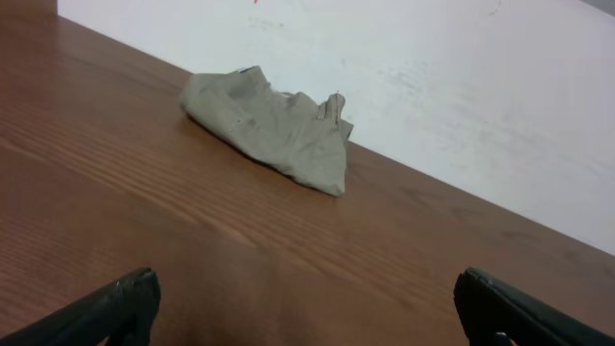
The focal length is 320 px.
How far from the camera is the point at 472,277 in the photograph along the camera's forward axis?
8.8cm

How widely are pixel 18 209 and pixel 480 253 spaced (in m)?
0.555

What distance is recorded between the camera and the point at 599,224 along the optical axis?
0.638 m

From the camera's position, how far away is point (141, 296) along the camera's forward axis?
0.280 feet

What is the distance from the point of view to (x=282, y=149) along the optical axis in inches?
17.50

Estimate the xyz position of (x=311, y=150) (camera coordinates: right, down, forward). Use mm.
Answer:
(6, -33, 454)

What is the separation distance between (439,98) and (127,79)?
0.529 meters

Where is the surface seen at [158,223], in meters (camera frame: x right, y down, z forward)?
(-0.143, 0.048, 0.305)

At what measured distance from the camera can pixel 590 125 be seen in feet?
1.804

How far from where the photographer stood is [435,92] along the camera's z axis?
56.3 centimetres

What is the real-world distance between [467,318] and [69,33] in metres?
0.721

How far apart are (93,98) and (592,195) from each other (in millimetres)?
881

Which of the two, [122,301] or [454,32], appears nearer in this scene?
[122,301]

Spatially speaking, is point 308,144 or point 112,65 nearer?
point 308,144

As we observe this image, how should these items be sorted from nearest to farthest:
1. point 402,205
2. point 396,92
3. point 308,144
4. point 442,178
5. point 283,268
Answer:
point 283,268 → point 308,144 → point 402,205 → point 396,92 → point 442,178

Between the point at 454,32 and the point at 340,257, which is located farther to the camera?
the point at 454,32

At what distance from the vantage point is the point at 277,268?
314 mm

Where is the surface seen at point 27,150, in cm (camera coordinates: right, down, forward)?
(-28.2, -2.3, 31.8)

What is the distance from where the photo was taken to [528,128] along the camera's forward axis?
568mm

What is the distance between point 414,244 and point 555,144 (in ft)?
1.229

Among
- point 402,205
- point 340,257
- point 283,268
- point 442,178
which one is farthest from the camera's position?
point 442,178

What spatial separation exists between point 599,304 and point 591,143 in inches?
10.89

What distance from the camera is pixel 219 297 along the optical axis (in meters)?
0.267
